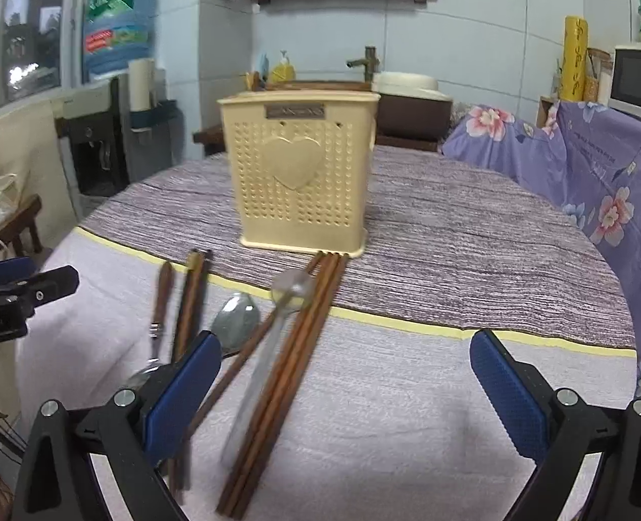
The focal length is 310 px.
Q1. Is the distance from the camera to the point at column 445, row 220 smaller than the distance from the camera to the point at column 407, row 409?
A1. No

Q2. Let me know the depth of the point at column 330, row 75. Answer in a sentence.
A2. From where the picture was taken, the point at column 330, row 75 is about 113.3 cm away.

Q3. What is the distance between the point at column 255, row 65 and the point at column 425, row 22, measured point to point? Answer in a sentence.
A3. The distance of the point at column 255, row 65 from the point at column 425, row 22 is about 75.4 cm.

